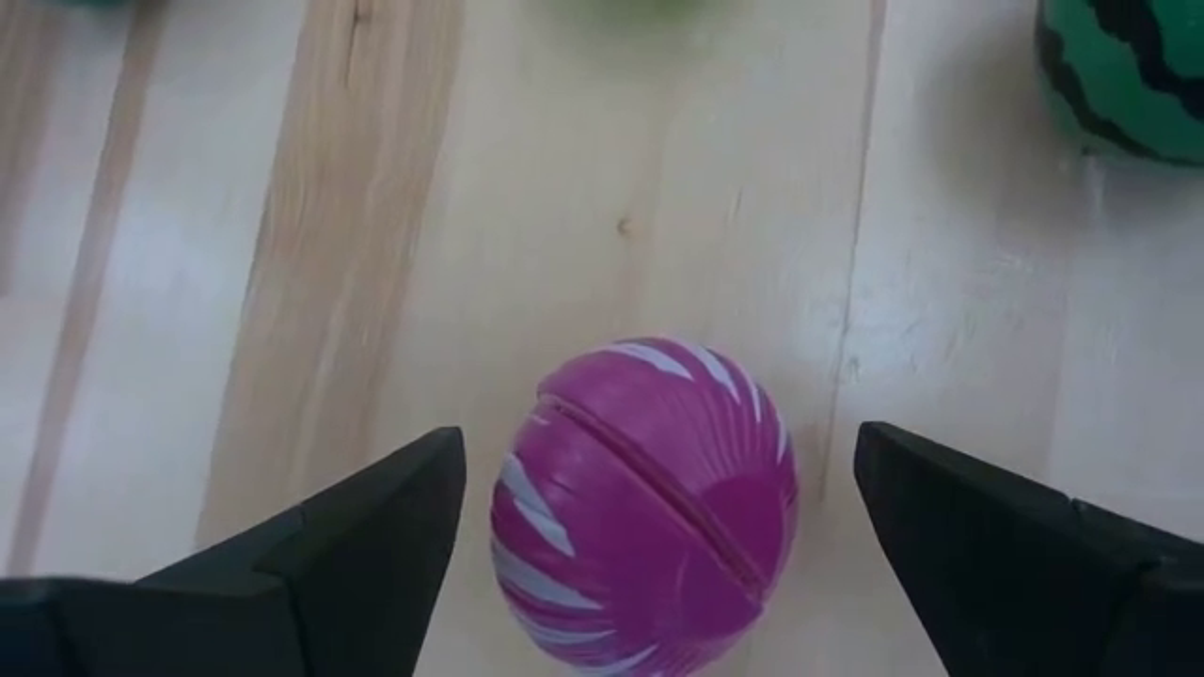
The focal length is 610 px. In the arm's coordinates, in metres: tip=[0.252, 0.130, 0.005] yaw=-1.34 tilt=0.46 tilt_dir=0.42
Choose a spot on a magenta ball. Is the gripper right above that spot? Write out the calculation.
Magenta ball: pixel (646, 491)
Spot straight below the gripper: (663, 446)
Error right in the image ≈ -0.002 m
Error up in the image ≈ -0.004 m
Image right, in the arm's axes = (cos(yaw), sin(yaw)) = (cos(-1.34), sin(-1.34)) = (0.229, -0.973)
Image up, in the arm's axes = (-sin(yaw), cos(yaw)) = (0.973, 0.229)
Move = error right · image right + error up · image up = -0.002 · (0.229, -0.973) + (-0.004) · (0.973, 0.229) = (-0.004, 0.001) m
New position = tip + move = (0.252, 0.130) + (-0.004, 0.001) = (0.248, 0.131) m
Distance to move = √((-0.004)² + 0.001²) = 0.004 m
Lined up (within 0.02 m)? 0.004 < 0.02, so yes
